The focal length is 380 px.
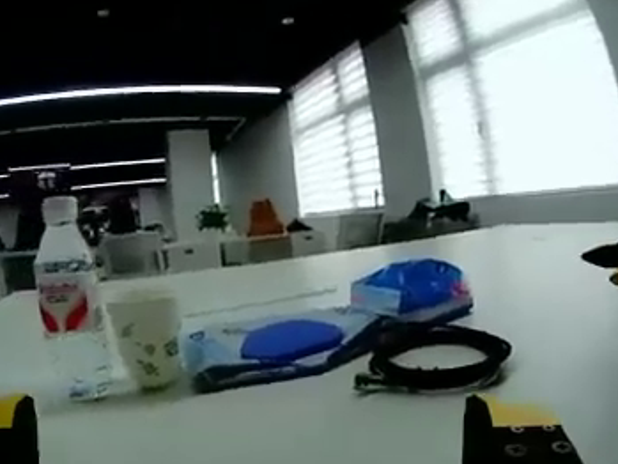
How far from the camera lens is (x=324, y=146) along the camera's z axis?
4333 mm

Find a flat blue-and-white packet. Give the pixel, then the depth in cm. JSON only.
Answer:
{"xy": [275, 342], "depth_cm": 37.4}

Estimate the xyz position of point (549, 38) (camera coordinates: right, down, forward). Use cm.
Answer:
(164.6, -123.9, 184.5)

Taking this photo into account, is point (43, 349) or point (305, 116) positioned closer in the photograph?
point (43, 349)

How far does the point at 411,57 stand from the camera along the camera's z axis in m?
2.97

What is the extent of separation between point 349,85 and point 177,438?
4.03 metres

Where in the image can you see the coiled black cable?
[432, 356]

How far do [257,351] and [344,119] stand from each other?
3885mm

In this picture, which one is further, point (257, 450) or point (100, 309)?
point (100, 309)

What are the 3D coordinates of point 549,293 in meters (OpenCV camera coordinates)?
(0.372, 0.092, 0.481)

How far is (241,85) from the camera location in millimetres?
4333

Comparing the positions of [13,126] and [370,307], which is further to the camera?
[13,126]

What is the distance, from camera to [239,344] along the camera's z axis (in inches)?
14.57

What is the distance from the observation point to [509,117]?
7.484 ft

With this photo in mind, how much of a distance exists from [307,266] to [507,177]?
1965 mm

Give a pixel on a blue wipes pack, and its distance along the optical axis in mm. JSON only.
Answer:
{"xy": [411, 287], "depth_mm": 437}

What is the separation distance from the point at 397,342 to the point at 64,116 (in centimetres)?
488.0

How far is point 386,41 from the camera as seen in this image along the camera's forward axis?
3.18 meters

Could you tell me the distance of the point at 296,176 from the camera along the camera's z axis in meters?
4.90

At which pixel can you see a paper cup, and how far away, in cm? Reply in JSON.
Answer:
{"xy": [144, 339], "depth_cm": 28.9}

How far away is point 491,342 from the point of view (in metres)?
0.32

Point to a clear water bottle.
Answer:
[66, 305]
